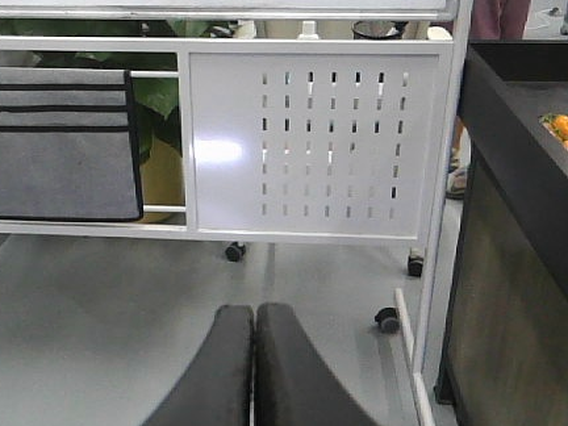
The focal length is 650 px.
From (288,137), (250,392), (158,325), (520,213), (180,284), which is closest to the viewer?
(250,392)

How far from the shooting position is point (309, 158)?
45.70 inches

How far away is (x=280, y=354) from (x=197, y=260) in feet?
5.974

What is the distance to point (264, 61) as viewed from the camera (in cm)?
107.9

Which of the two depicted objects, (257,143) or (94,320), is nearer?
(257,143)

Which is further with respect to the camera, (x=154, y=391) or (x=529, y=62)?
(x=154, y=391)

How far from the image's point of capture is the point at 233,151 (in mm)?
1162

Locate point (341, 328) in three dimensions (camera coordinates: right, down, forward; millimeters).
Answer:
(140, 284, 1630)

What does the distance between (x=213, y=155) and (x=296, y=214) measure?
190 millimetres

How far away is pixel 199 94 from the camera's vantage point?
1112 mm

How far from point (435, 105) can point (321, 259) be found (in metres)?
0.884

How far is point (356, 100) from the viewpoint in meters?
1.106

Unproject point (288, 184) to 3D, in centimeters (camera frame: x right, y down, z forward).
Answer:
(0.8, -5.2, 118.6)

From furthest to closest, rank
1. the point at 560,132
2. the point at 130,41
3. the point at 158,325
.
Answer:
1. the point at 158,325
2. the point at 130,41
3. the point at 560,132

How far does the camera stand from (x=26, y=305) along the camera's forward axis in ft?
5.544

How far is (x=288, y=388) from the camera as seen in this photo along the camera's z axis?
8.8 centimetres

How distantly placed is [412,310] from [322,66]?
32.15 inches

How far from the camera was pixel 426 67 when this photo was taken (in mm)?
1074

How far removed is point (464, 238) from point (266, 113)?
43.1cm

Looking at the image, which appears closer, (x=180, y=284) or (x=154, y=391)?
(x=154, y=391)

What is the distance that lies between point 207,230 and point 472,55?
56.3cm

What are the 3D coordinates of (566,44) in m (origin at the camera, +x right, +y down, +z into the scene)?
(0.490, -0.296, 1.157)

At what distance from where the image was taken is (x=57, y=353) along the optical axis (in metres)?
1.526
